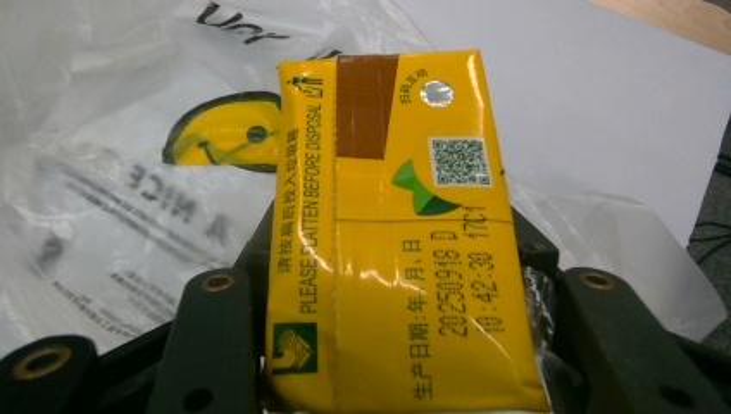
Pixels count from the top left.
Q: What's the depth to the surface at 526,163?
a. 15.1 centimetres
b. 10.6 centimetres
c. 31.0 centimetres
d. 21.7 centimetres
A: d
Q: From this vantage point, how far off is the surface at 92,73?
a. 104.3 centimetres
b. 47.9 centimetres
c. 227.0 centimetres
d. 22.0 centimetres
A: d
Q: Compared with the surface at 311,219, is the surface at 478,38 farther from the camera?
a. No
b. Yes
A: b
Q: What's the z-distance of the surface at 193,314 from the camera?
a. 6.4 centimetres
b. 12.9 centimetres
c. 9.1 centimetres
A: a
Q: How far away from the viewer does the surface at 490,154 sit?
a. 7.8 centimetres
b. 77.6 centimetres
c. 16.8 centimetres
d. 36.1 centimetres
A: a
